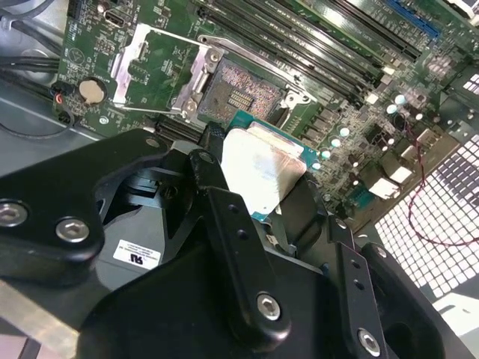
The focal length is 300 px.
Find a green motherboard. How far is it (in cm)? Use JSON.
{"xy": [345, 74], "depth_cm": 23.4}
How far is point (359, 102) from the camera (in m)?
0.234
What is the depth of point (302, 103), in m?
0.250
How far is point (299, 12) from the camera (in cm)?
20.1
